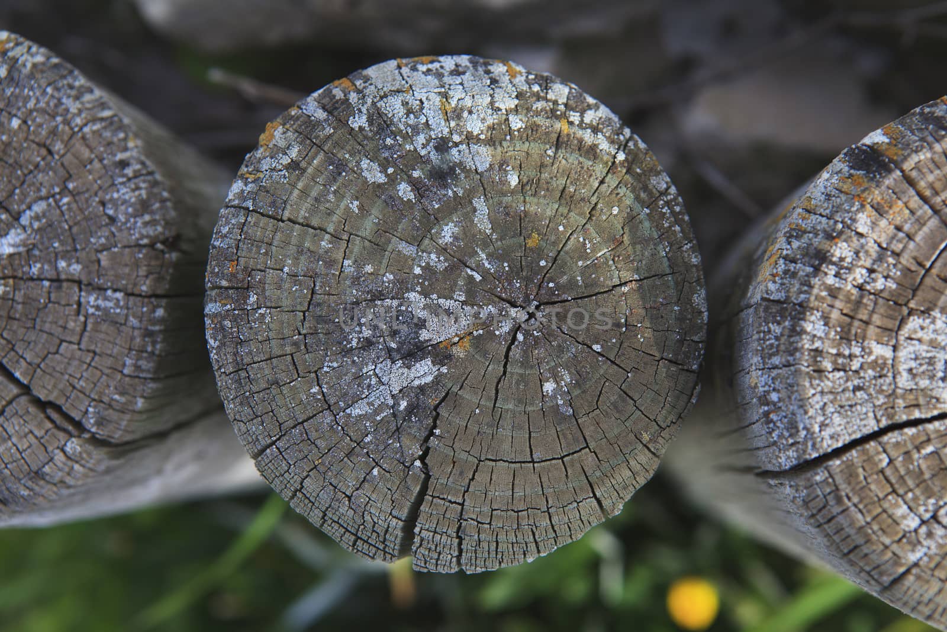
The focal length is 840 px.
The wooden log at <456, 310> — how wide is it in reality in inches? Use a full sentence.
The width across the wooden log at <456, 310> works out to 4.7 inches.
